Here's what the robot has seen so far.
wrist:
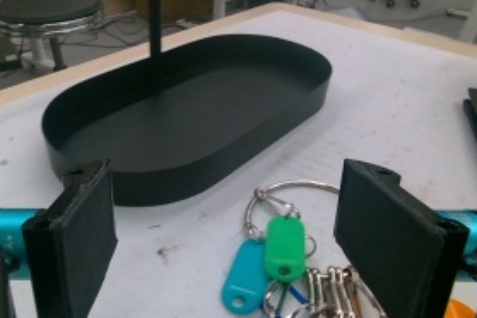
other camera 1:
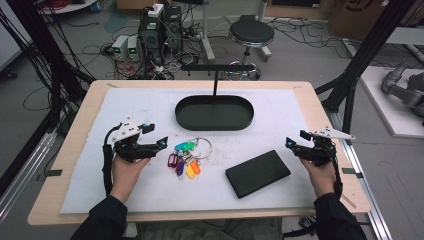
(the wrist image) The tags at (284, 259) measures 2.2 centimeters across.
